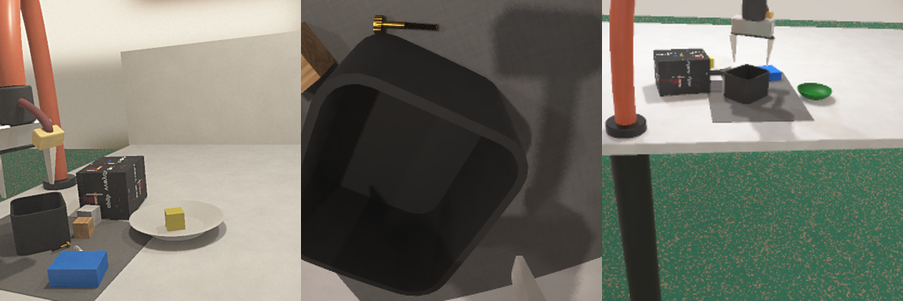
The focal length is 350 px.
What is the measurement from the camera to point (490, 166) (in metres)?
0.174

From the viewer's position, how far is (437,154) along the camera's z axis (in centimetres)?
21.1

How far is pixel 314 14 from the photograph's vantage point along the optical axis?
16.7cm

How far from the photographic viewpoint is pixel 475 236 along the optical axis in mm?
157

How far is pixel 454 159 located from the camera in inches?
8.36

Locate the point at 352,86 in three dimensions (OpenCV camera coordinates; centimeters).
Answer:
(-5.5, -3.5, 18.6)

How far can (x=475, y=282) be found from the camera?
0.917 ft

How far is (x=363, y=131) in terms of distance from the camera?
20.1 centimetres

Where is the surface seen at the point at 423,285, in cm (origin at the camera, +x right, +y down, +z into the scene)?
(-1.5, 7.4, 18.1)

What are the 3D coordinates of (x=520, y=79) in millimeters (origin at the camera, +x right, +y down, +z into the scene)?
(39, -40, 191)

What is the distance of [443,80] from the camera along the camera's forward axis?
150 mm

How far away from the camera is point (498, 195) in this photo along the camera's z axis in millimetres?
153
